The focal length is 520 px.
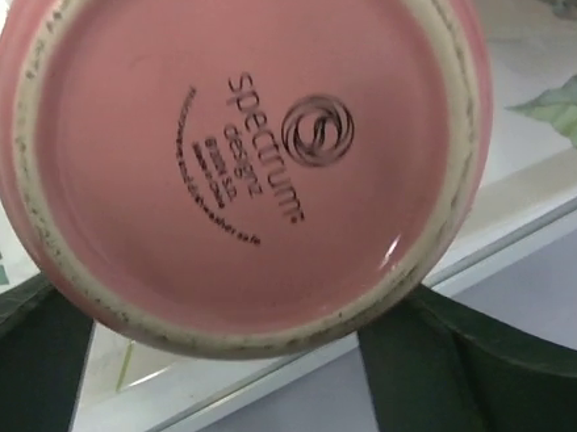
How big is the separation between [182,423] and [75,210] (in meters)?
0.212

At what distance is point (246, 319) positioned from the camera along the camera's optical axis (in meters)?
0.092

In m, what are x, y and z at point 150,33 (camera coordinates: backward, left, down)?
(-0.072, 0.020, -0.026)

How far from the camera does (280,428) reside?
27.1cm

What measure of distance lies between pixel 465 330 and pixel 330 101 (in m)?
0.046

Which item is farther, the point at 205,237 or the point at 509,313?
the point at 509,313

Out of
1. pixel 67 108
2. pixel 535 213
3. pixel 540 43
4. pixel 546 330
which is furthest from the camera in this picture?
pixel 546 330

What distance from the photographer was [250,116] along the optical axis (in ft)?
0.264

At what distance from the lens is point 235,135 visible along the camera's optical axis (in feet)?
0.267

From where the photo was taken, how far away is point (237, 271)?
0.292ft

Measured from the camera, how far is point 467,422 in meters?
0.082

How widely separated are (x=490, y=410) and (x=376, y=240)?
0.100 ft

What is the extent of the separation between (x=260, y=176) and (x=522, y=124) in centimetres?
17.2

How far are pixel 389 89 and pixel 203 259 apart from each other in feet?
0.134

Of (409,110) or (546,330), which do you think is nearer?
(409,110)

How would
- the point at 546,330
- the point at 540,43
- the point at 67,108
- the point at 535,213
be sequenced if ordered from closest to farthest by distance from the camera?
the point at 67,108 → the point at 540,43 → the point at 535,213 → the point at 546,330

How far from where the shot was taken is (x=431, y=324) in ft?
0.316

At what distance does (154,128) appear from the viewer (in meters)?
0.078

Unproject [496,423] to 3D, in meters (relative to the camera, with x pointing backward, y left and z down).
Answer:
(-0.074, -0.028, 0.028)

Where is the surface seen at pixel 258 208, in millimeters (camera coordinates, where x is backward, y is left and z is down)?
(-86, 5, -1)

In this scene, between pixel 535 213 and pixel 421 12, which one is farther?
pixel 535 213

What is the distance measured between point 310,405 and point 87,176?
227mm

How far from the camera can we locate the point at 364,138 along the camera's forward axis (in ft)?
0.280
